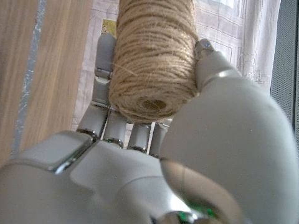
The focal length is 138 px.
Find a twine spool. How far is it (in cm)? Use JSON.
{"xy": [153, 56], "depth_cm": 8.7}
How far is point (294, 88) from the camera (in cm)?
114.9
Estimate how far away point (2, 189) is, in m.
0.045
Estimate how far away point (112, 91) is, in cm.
9.6
